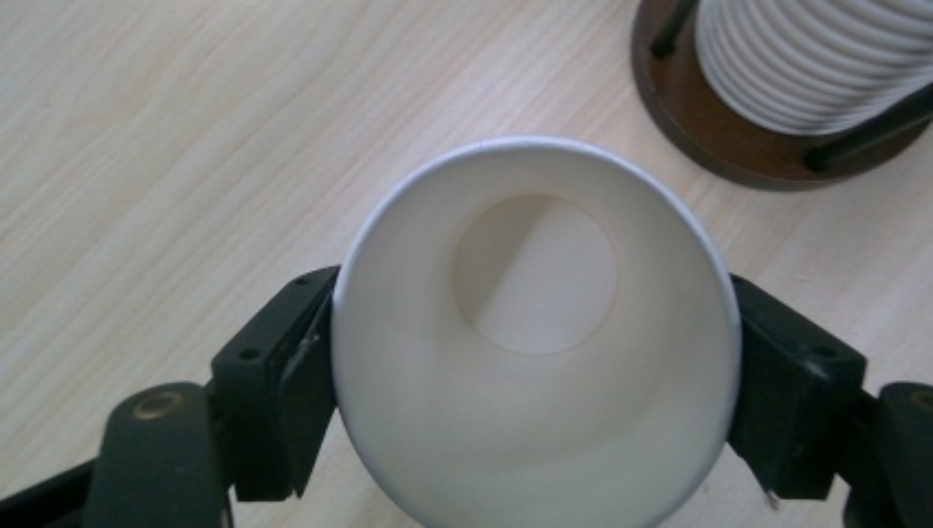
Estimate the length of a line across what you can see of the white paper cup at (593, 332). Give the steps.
True size ≈ 6.7 cm
Endpoints: (333, 332), (738, 332)
Size in pixels = 738 − 333 = 405 px
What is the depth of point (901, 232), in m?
0.166
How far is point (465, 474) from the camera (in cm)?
8.7
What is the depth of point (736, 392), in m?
0.076
